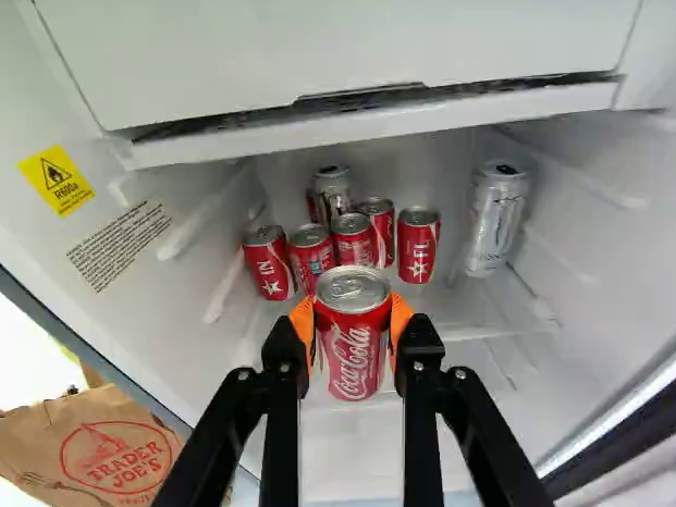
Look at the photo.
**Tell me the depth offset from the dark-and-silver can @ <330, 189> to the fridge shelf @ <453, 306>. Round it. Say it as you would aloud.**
Fifteen centimetres

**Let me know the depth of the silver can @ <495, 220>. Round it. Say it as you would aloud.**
Thirty-one centimetres

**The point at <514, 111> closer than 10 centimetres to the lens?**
No

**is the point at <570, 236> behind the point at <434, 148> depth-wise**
No

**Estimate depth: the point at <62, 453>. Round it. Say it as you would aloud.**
Forty-four centimetres

